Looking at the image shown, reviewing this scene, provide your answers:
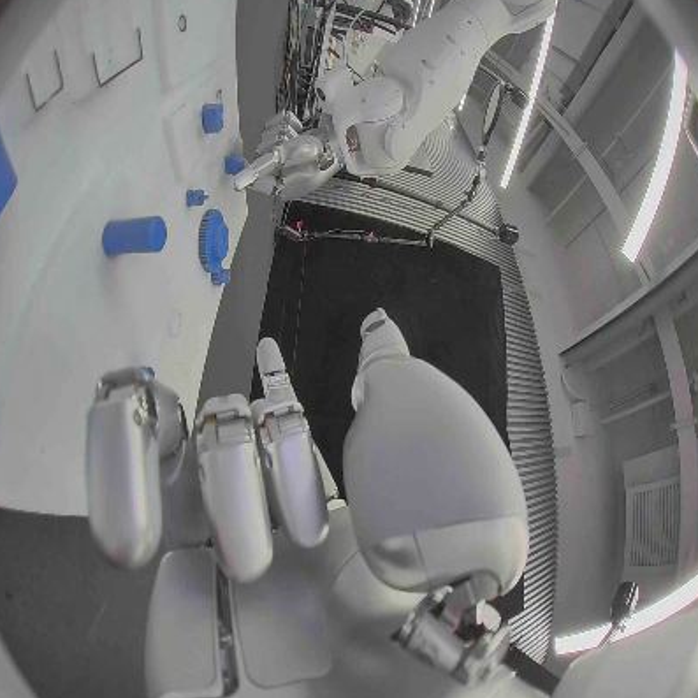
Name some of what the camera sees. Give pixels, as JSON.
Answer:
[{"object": "white task board", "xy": [41, 317]}]

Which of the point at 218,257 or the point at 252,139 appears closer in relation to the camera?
the point at 218,257

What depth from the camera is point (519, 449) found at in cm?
114.9

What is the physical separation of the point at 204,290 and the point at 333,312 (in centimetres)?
74.3

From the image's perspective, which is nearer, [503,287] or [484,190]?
[503,287]

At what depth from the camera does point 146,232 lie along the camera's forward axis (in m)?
0.090

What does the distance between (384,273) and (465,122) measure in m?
3.338

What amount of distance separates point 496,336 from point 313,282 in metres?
1.043

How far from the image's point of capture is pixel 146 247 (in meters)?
0.093

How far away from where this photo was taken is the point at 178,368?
208 mm

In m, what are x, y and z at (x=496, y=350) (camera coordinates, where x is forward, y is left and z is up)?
(1.192, -0.838, 0.003)

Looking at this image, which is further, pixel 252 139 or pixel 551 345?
pixel 551 345

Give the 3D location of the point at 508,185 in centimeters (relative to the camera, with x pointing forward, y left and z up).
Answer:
(231.4, -197.6, 166.7)

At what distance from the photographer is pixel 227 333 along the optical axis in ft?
1.192

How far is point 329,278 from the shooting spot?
1.027m

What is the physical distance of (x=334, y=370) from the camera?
0.927 metres

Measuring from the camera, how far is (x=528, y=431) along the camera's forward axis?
1.200 meters

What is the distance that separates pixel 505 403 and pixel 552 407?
686mm
